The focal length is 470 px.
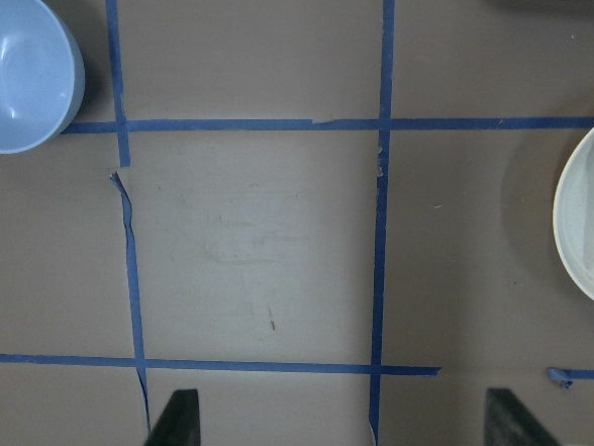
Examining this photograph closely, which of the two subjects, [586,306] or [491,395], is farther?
[586,306]

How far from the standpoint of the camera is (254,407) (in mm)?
480

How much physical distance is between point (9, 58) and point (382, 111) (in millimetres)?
335

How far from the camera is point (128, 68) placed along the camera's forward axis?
0.42 metres

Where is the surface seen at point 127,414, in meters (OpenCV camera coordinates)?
(-0.179, 0.202, 0.492)

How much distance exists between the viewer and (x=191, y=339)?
18.53 inches

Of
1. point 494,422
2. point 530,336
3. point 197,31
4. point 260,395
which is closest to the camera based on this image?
point 494,422

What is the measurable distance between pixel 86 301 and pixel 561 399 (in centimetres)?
48.1

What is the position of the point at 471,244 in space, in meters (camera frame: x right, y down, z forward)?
(0.161, 0.020, 0.432)

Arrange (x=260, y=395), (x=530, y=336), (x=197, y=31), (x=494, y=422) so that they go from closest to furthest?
(x=494, y=422), (x=197, y=31), (x=530, y=336), (x=260, y=395)

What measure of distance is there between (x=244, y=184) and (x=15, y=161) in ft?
0.72

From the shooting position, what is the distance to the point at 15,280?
47.2 centimetres

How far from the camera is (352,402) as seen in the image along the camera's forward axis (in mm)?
471

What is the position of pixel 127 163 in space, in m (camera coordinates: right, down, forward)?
(-0.158, -0.056, 0.441)

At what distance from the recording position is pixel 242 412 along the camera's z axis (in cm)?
48.2

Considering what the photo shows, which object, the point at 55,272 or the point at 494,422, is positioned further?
the point at 55,272

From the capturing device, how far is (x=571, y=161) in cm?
38.5

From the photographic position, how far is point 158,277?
0.46 m

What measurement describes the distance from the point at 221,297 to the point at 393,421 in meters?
0.21

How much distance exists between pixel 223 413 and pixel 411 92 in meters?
0.36

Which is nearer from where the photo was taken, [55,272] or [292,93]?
[292,93]

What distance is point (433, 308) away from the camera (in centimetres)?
44.6

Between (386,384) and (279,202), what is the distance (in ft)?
0.69
